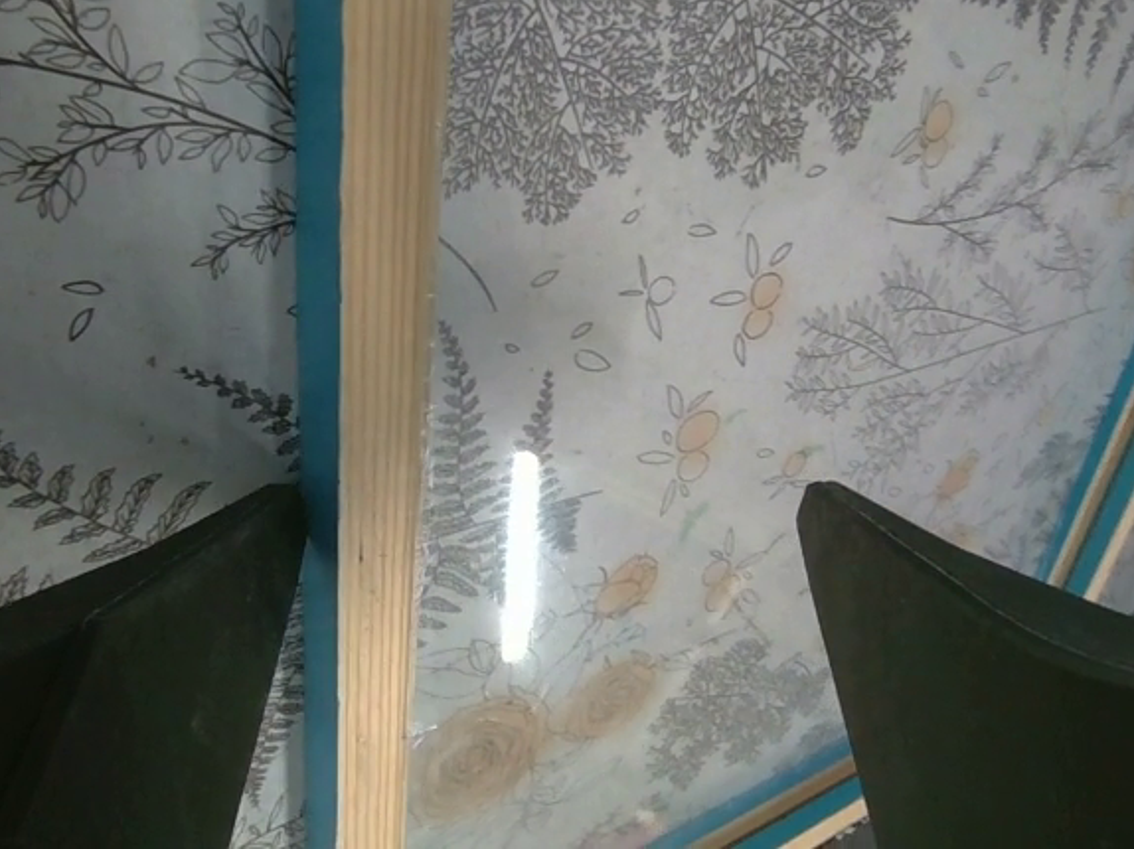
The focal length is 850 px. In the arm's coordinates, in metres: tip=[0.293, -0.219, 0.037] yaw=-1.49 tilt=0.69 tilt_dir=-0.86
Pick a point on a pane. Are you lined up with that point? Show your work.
Pane: pixel (828, 139)
Where the gripper would land if lowered vertically: (485, 427)
Offset right in the image ≈ 0.086 m
Offset up in the image ≈ 0.046 m
Image right, in the arm's axes = (cos(yaw), sin(yaw)) = (cos(-1.49), sin(-1.49)) = (0.081, -0.997)
Image up, in the arm's axes = (-sin(yaw), cos(yaw)) = (0.997, 0.081)
Move = offset right × image right + offset up × image up = 0.086 × (0.081, -0.997) + 0.046 × (0.997, 0.081) = (0.053, -0.082) m
Target = tip + move = (0.293, -0.219) + (0.053, -0.082) = (0.346, -0.301) m
Length of the move = √(0.053² + (-0.082)²) = 0.098 m
Lined up (within 0.02 m)? 0.098 ≥ 0.02, so no
